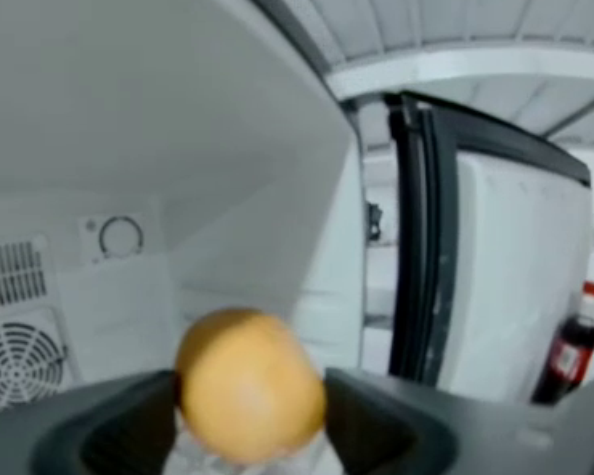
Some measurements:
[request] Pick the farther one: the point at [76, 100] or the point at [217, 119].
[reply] The point at [217, 119].
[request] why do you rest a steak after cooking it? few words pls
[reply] So it keeps its juices
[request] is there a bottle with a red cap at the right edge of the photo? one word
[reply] Yes
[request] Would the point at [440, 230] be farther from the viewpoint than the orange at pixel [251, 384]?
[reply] Yes.
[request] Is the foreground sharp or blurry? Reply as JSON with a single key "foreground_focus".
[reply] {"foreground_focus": "blurry"}
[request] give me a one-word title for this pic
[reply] Grasp
